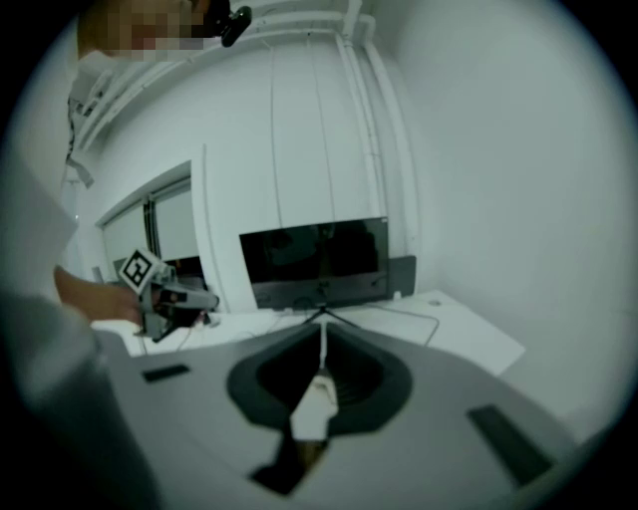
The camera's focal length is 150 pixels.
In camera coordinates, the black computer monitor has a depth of 608 mm.
